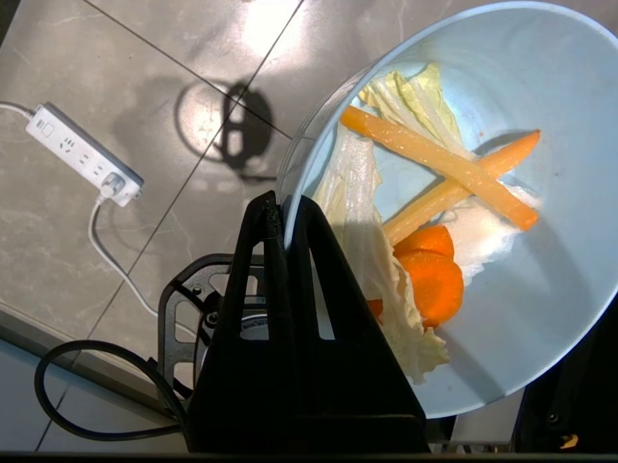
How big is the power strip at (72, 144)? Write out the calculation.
Physical size ≈ 21.4 cm
Edges: (35, 114), (136, 197)
Apparent size = √((136 - 35)² + (197 - 114)²) = 131 px
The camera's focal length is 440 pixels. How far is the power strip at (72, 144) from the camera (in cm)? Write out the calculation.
Distance from the camera = focal length × physical size / apparent size = 440 × 21.4 / 131 = 71.9 cm
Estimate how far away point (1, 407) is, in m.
0.736
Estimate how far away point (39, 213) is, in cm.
81.8
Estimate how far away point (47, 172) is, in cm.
78.6
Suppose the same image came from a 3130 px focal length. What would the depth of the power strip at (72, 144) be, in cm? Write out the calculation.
Distance from the camera = focal length × physical size / apparent size = 3130 × 21.4 / 131 = 511.3 cm
